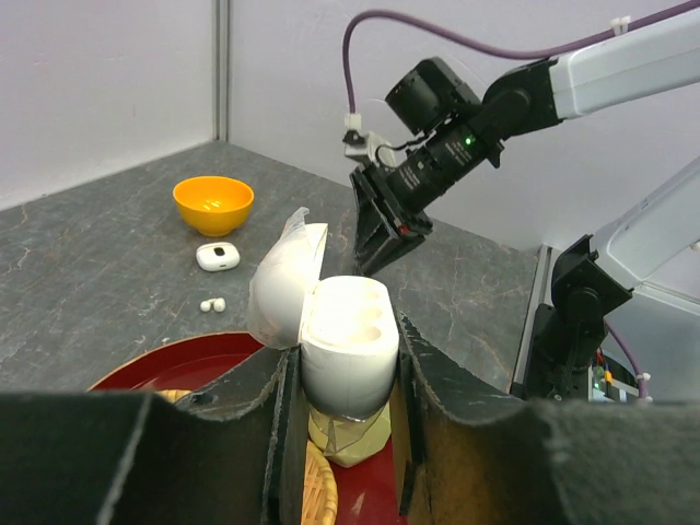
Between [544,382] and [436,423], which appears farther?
[544,382]

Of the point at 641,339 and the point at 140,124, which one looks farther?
the point at 140,124

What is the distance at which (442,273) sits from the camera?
65.5 cm

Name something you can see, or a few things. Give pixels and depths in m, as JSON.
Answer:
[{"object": "open charging case", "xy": [345, 317], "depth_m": 0.112}]

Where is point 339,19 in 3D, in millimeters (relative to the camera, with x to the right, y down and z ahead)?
(-30, -440, 762)

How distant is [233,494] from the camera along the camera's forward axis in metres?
0.030

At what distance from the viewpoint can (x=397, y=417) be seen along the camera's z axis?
33 millimetres

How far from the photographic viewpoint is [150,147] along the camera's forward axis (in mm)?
820

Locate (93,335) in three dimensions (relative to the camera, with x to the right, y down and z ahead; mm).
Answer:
(-274, 74, 443)

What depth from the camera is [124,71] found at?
2.347 ft

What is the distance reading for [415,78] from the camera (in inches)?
16.94

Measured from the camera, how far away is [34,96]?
606 millimetres

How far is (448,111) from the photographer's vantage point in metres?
0.438

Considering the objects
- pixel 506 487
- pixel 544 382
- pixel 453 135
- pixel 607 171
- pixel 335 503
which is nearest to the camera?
pixel 506 487

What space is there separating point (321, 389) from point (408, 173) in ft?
1.342

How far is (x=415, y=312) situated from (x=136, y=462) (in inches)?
21.49

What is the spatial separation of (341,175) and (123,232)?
44.3 cm

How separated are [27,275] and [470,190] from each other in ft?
2.248
